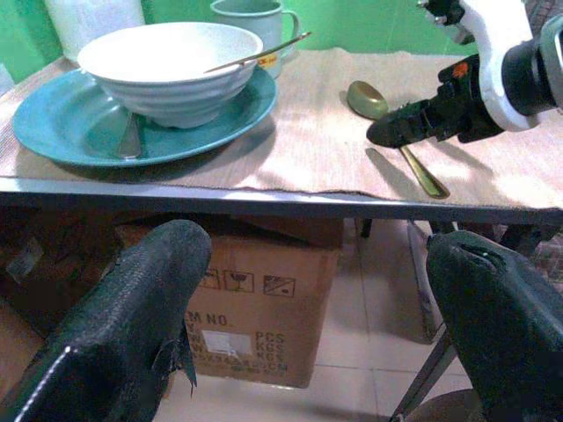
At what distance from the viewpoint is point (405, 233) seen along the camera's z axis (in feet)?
3.56

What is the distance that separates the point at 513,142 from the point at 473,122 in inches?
5.72

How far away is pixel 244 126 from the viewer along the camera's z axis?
0.927 feet

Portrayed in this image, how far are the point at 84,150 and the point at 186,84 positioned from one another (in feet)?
0.39

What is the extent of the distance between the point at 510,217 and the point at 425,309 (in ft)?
2.31

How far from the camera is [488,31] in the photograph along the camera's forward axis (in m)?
0.22

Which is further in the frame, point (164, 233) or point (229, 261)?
point (229, 261)

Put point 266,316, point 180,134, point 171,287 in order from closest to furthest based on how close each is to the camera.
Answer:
point 171,287, point 180,134, point 266,316

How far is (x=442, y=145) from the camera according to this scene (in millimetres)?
343

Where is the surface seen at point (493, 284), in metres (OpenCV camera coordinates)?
(0.042, 0.015, 0.072)

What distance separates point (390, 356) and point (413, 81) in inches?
25.92

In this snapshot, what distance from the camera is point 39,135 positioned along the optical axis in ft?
0.98

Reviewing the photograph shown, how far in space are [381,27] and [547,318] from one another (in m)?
0.55

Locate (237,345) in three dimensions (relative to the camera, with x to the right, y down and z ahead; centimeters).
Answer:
(-10.1, 28.7, 76.1)

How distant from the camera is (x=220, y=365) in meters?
0.82

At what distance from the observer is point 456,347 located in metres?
0.08

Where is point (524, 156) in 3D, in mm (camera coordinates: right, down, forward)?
(226, -52, 337)

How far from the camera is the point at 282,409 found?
2.581 feet

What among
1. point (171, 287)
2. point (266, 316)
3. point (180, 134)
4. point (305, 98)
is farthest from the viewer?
point (266, 316)

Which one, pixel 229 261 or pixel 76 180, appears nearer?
pixel 76 180

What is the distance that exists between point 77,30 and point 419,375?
753mm

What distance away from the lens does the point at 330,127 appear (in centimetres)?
36.0

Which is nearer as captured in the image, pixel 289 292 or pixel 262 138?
pixel 262 138
